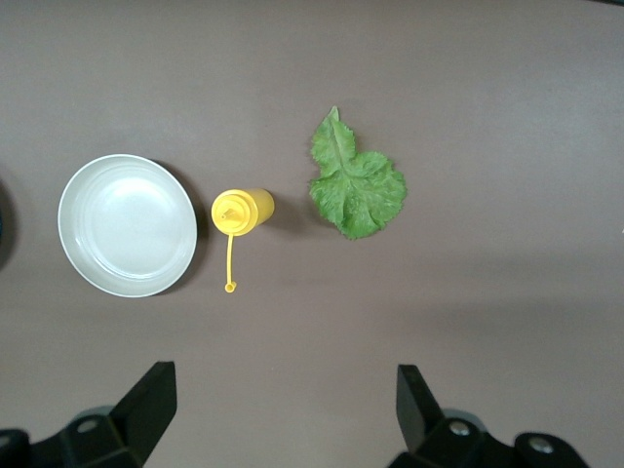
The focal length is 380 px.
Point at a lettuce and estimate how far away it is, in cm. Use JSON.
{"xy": [357, 185], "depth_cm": 49.8}
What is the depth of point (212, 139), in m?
0.51
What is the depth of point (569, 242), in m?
0.50
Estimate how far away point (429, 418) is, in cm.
11.3
